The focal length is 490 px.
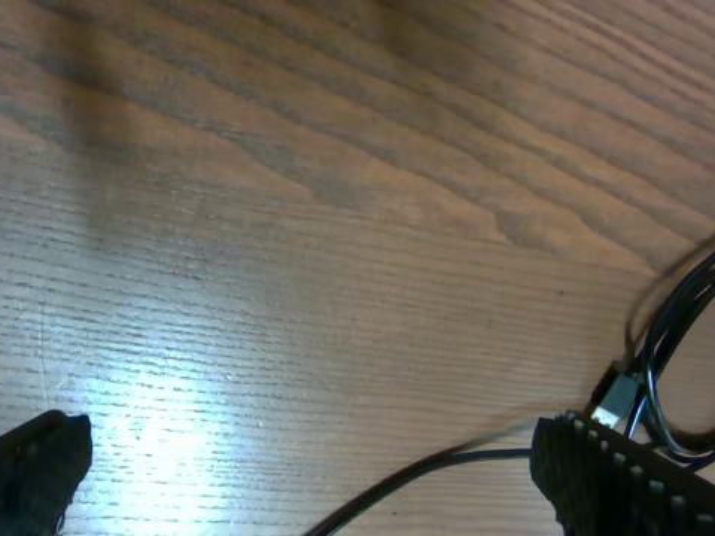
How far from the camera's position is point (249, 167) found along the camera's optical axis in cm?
16.4

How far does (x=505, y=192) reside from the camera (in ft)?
0.673

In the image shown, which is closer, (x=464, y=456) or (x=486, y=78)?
(x=486, y=78)

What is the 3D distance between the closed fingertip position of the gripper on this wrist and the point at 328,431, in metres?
0.119

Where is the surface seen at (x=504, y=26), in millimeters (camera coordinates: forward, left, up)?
(183, -54, 90)

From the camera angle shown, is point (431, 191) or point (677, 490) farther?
point (431, 191)

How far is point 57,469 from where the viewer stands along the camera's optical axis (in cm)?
8.1

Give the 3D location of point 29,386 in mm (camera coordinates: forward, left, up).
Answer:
(157, 113, -41)

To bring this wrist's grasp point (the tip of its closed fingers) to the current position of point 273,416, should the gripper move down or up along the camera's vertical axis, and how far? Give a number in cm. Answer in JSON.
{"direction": "down", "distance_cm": 2.7}

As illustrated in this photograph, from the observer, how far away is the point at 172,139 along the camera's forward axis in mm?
152

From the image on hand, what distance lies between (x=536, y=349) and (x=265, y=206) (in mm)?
149

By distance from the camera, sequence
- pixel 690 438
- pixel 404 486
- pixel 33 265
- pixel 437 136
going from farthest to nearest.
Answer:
pixel 690 438, pixel 404 486, pixel 437 136, pixel 33 265

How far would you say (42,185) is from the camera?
0.142 meters

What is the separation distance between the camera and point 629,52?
0.207 meters

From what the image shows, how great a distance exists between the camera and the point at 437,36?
175 mm

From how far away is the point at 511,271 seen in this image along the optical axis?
21.8 centimetres

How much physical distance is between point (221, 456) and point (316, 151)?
0.127 m

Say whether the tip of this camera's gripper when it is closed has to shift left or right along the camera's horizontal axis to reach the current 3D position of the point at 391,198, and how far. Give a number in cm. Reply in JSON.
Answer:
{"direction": "right", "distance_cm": 2.1}

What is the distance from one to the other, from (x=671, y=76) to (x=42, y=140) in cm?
24.8

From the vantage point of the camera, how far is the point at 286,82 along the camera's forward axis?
0.161 meters

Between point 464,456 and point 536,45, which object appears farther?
point 464,456

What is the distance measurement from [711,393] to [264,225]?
28.6 cm

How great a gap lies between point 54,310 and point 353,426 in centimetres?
12.8

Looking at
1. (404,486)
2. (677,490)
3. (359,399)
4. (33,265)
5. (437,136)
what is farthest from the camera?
(404,486)

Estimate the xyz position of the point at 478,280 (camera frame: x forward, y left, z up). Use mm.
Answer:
(213, -52, -5)

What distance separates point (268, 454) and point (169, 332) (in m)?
0.070

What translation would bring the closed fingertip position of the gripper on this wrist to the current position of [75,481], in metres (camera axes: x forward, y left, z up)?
(-0.006, 0.045, -0.007)
